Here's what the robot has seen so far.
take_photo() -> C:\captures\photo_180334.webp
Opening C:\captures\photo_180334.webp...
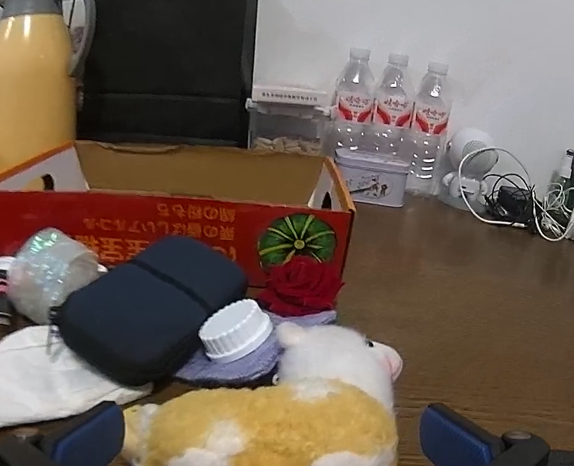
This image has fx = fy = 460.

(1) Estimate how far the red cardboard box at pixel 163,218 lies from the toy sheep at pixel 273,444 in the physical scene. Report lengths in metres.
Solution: I'd say 0.226 m.
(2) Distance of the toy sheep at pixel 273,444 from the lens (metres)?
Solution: Roughly 0.143 m.
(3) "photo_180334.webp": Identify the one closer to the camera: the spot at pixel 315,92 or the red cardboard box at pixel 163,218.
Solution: It looks like the red cardboard box at pixel 163,218 is nearer.
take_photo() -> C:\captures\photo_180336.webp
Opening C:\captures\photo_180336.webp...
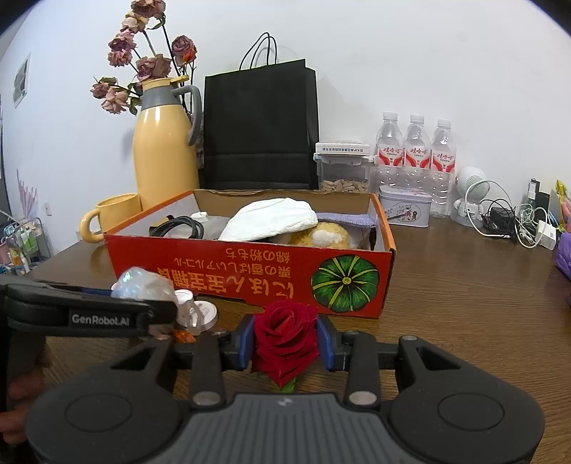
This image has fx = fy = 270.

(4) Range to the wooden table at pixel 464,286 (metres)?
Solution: Roughly 0.276 m.
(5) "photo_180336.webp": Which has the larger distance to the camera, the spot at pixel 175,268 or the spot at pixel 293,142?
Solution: The spot at pixel 293,142 is more distant.
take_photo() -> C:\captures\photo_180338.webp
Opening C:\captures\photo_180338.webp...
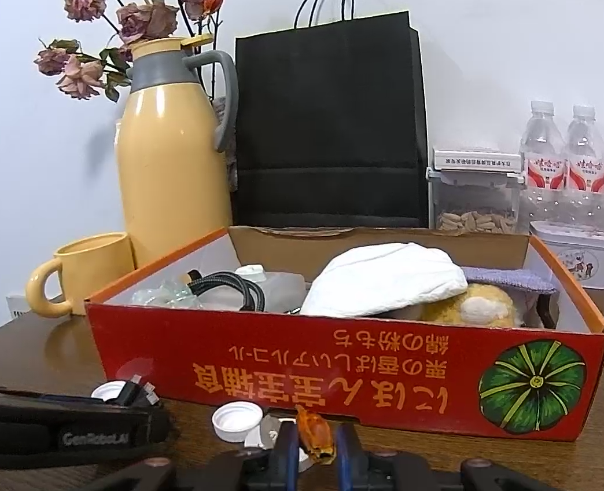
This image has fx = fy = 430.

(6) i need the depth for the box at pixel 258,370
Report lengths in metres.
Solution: I'd say 0.237 m.
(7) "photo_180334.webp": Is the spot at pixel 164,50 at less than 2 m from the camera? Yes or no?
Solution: Yes.
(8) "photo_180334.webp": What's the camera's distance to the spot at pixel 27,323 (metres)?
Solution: 0.268 m from the camera.
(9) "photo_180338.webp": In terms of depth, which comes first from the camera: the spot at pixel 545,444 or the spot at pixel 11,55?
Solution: I'd say the spot at pixel 545,444.
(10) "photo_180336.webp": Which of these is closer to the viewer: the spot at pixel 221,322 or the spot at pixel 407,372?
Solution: It looks like the spot at pixel 407,372 is nearer.
